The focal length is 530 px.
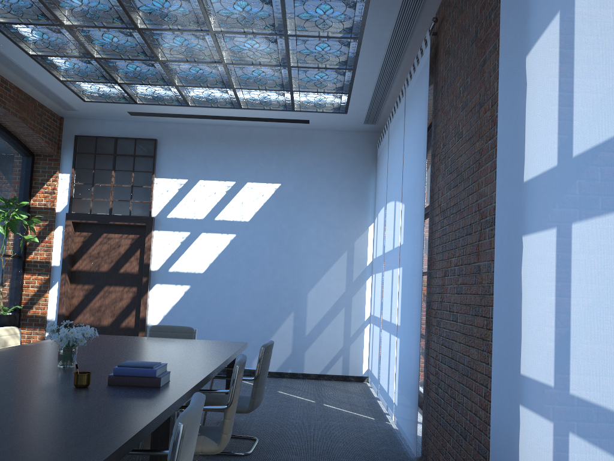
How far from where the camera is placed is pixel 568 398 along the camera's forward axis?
193cm

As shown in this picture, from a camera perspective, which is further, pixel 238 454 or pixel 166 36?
pixel 166 36

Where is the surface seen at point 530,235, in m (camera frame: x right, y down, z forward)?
(0.98, -0.07, 2.33)

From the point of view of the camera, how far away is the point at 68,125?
28.4 ft

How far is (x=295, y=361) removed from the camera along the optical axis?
27.4 ft

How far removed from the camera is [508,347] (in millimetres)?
2534

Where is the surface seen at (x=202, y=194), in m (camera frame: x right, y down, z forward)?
(-1.68, -0.93, 8.57)

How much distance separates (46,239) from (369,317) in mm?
5288

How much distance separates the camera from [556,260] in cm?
208

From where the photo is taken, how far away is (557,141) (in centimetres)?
211

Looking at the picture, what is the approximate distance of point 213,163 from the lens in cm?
860

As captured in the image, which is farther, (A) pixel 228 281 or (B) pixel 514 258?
(A) pixel 228 281

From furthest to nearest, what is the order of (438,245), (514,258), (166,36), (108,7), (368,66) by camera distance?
(368,66) → (166,36) → (108,7) → (438,245) → (514,258)

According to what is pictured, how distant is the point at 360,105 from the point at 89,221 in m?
4.60

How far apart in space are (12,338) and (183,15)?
11.4 feet

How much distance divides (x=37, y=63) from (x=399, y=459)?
6124mm

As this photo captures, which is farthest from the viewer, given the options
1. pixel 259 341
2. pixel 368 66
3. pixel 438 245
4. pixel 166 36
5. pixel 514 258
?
pixel 259 341

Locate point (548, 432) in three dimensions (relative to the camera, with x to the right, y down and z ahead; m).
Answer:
(0.94, 0.70, 2.07)

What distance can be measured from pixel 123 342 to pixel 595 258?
4.36 metres

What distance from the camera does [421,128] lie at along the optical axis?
493 cm

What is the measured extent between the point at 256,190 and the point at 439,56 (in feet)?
14.5

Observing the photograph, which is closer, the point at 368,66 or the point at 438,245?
the point at 438,245

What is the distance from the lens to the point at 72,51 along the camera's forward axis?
6174 millimetres
